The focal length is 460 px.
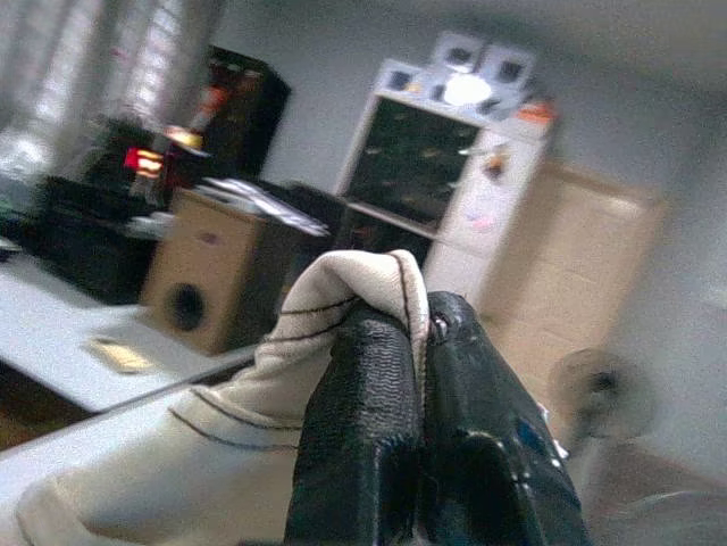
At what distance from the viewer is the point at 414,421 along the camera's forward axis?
0.202 feet

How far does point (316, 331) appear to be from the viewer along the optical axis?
0.095 metres

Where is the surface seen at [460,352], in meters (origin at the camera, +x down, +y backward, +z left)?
(0.012, -0.067, -0.013)

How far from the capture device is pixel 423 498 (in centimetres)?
6.2

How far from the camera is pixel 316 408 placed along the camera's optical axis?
0.213 ft

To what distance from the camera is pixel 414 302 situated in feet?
0.260

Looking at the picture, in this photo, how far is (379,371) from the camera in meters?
0.066

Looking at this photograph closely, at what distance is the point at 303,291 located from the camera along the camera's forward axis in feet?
0.326

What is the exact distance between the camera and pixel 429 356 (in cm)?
6.9

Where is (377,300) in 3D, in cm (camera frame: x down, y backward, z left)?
(0.5, -8.2, -0.2)

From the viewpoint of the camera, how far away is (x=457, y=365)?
0.211 ft
